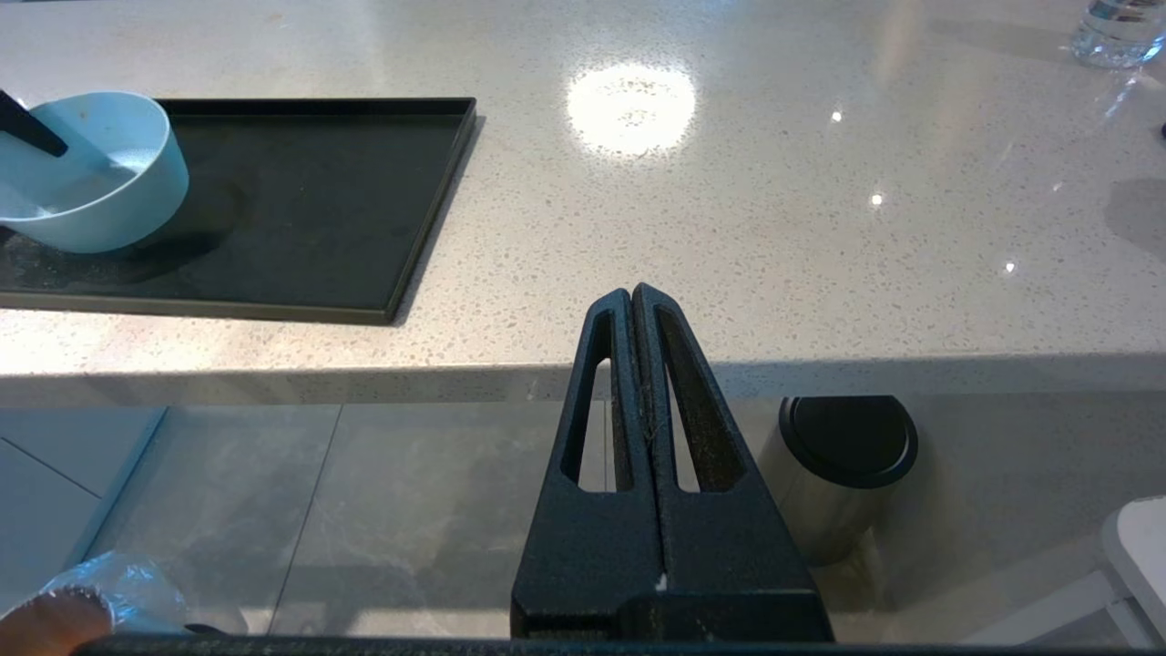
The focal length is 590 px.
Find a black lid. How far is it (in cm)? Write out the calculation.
Pixel: (848, 434)
Endpoints: (785, 443), (917, 441)
Size in the image = sqrt((917 - 785)^2 + (443 - 441)^2) = 132 px
Physical size: about 17.9 cm
Distance = focal length * physical size / size in the image = 590 * 17.9 / 132 = 80.0 cm
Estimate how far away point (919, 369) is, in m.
0.32
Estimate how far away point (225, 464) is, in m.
1.13
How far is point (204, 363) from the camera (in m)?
0.32
